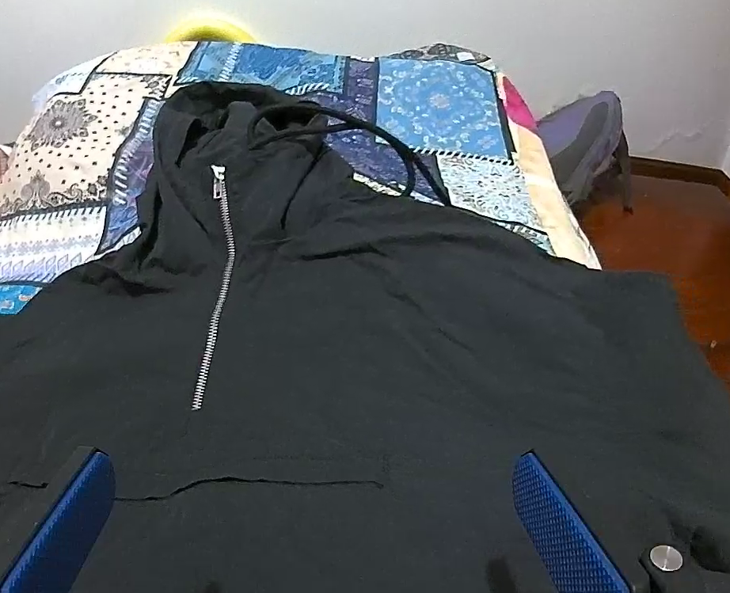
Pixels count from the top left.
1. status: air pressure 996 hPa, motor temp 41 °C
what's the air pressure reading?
the air pressure is 996 hPa.
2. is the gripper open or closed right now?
it's open
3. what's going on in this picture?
a black hooded top with a front zip is laid out over a colorful patchwork-patterned cover, with two blue gripper fingers in the foreground.
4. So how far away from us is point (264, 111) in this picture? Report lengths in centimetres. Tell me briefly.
40.9 cm.
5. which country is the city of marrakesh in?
marrakesh is in morocco.
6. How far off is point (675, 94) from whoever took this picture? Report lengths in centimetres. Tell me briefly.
Maybe 149.5 cm.
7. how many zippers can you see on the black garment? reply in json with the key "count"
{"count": 1}
